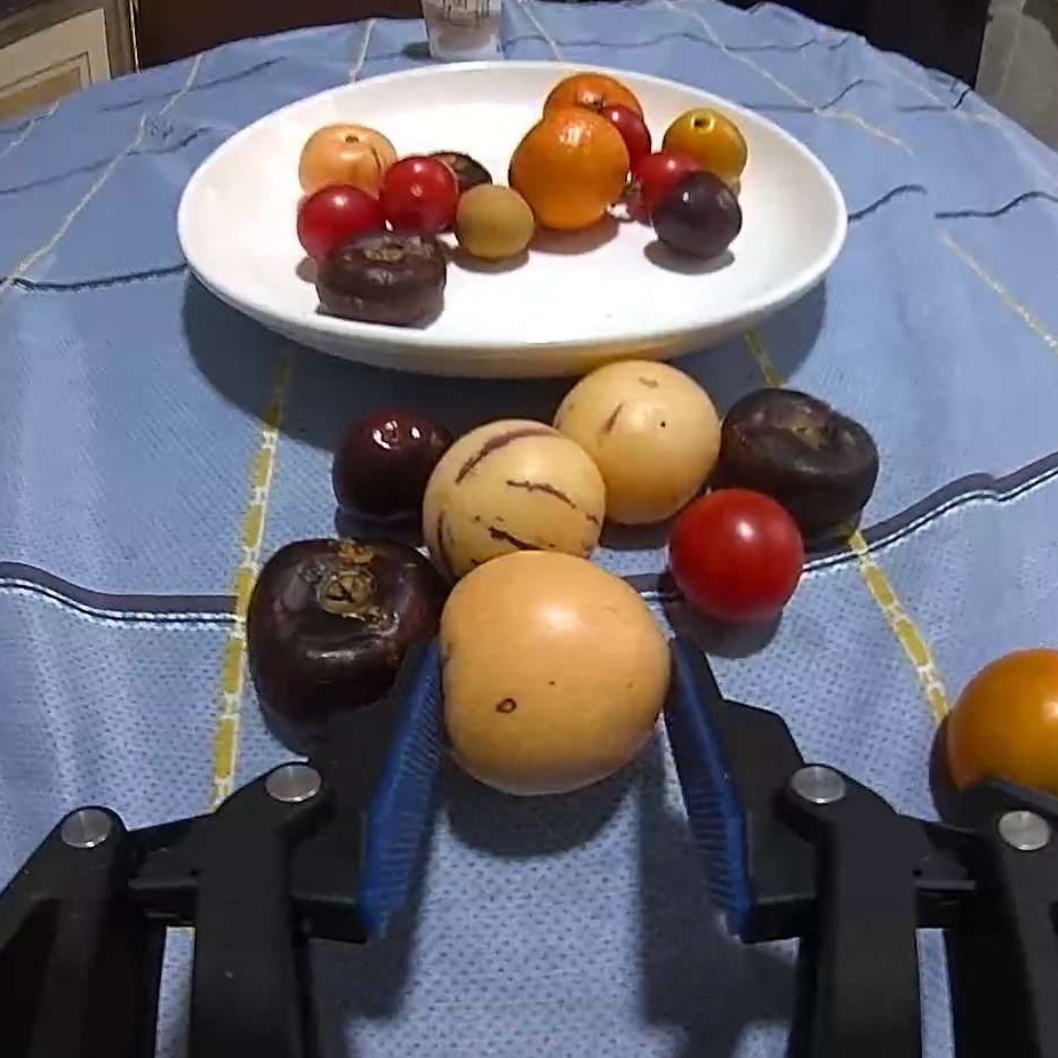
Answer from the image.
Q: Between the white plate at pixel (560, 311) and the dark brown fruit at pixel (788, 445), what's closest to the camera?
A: dark brown fruit
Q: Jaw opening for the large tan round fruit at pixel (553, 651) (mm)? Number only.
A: 36
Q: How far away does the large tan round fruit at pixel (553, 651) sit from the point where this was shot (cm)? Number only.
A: 10.4
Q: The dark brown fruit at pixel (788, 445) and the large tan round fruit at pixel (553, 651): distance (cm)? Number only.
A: 9.3
